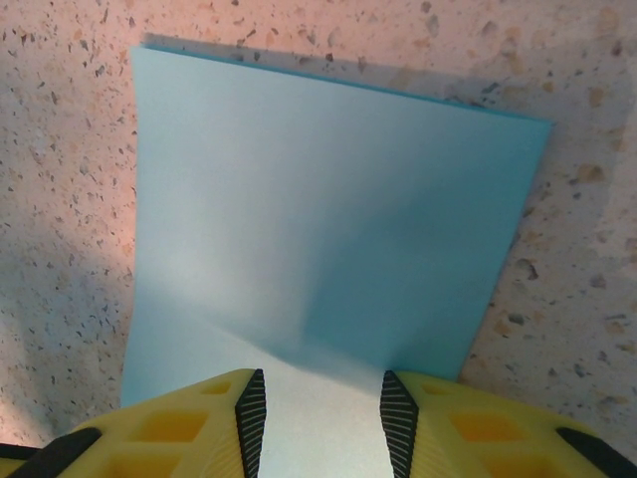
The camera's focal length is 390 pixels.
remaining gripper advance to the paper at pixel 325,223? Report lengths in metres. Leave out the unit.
0.013

